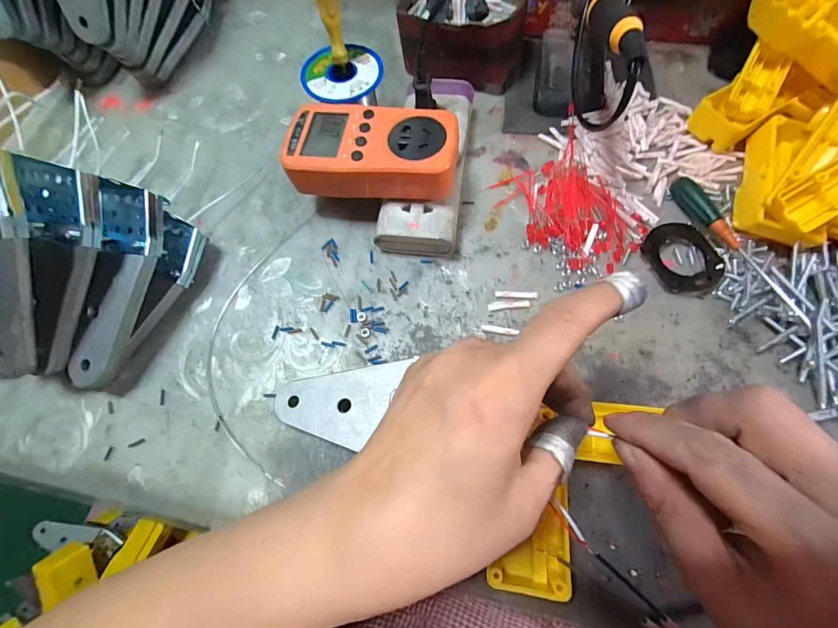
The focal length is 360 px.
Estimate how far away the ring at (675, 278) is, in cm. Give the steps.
Edges: (656, 226), (708, 291)
Real span ≈ 6.5 cm
Apparent span = √((708 - 656)² + (291 - 226)²) = 83 px
Distance from the camera = focal length × real span / apparent span = 360 × 6.5 / 83 = 28.2 cm
